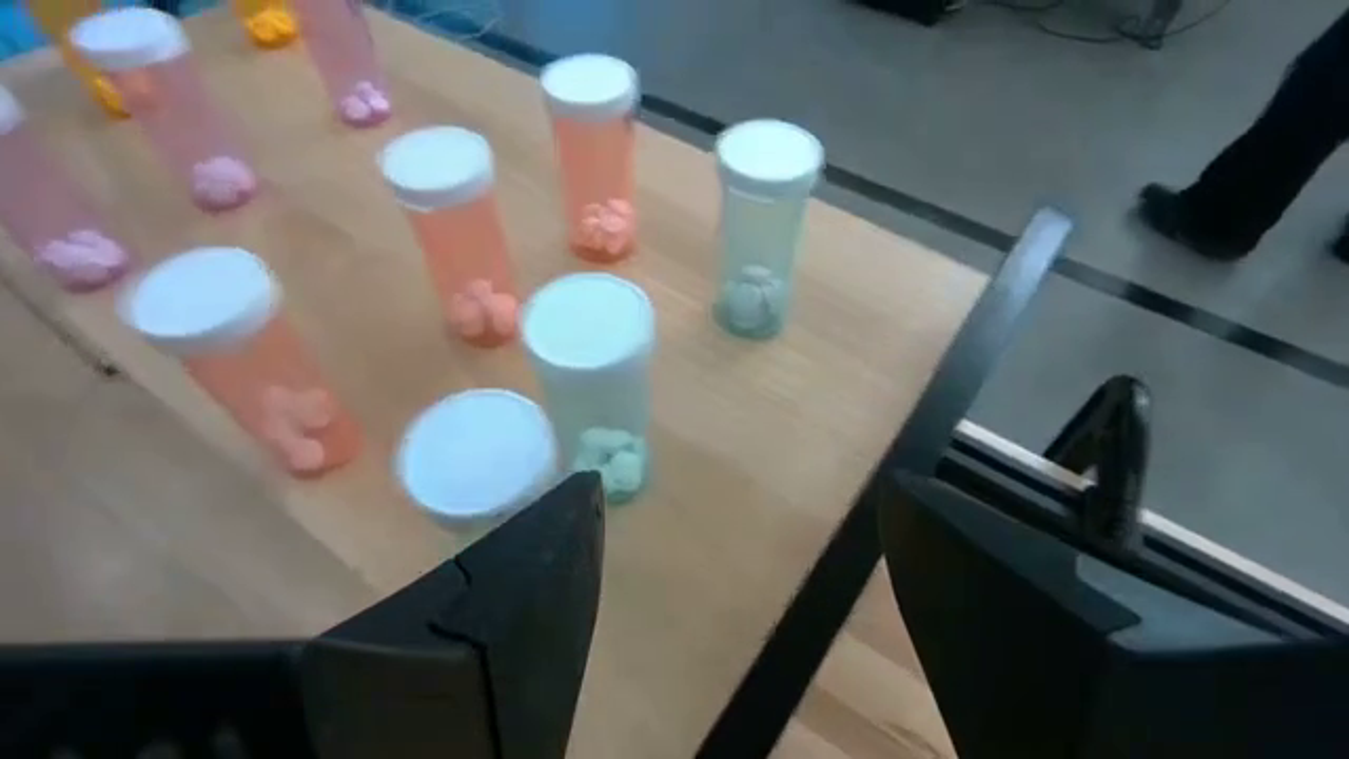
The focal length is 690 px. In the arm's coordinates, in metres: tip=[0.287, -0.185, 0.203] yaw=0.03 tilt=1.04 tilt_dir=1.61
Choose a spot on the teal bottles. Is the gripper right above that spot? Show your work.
Teal bottles: at (591, 380)
Where the gripper would land: (737, 635)
Gap right in the picture: about -0.029 m
Gap up in the picture: about 0.030 m
Picture right, in the arm's axes = (cos(yaw), sin(yaw)) = (cos(0.03), sin(0.03)) = (1.000, 0.030)
Picture up, in the arm's axes = (-sin(yaw), cos(yaw)) = (-0.030, 1.000)
Move = gap right * picture right + gap up * picture up = -0.029 * (1.000, 0.030) + 0.030 * (-0.030, 1.000) = (-0.030, 0.029) m
New position = tip + move = (0.287, -0.185) + (-0.030, 0.029) = (0.257, -0.156) m
Length of the move = sqrt((-0.030)^2 + 0.029^2) = 0.042 m
Lined up (within 0.02 m)? 0.042 >= 0.02, so no
